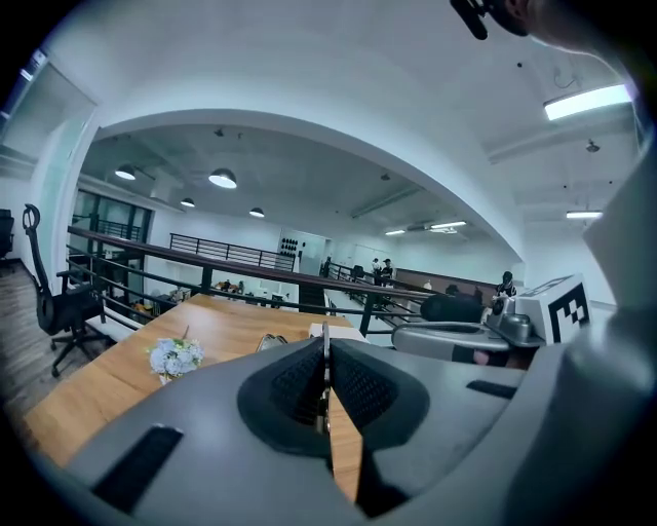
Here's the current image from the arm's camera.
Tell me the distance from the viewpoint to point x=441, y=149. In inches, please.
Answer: 53.3in
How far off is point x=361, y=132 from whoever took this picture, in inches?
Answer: 42.4in
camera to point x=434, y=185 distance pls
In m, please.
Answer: 1.397m
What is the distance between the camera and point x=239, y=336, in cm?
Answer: 56.0cm
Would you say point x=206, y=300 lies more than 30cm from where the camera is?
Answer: yes
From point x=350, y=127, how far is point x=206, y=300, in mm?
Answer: 1655mm
